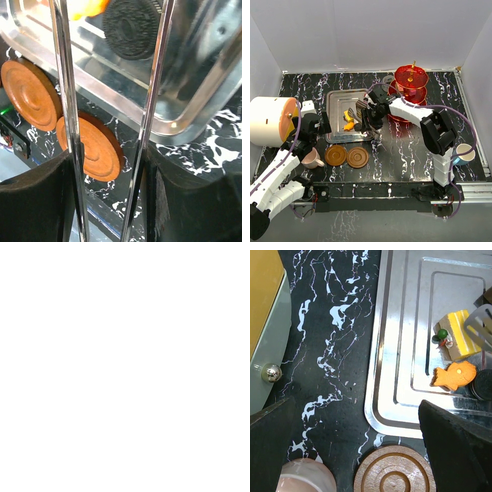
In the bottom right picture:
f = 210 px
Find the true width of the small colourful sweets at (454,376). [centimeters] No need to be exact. 4
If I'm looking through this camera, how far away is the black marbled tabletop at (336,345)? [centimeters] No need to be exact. 31
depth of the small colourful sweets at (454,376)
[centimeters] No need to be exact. 29
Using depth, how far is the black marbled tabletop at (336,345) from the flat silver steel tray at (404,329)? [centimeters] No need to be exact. 11
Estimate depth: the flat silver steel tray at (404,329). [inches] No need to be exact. 12
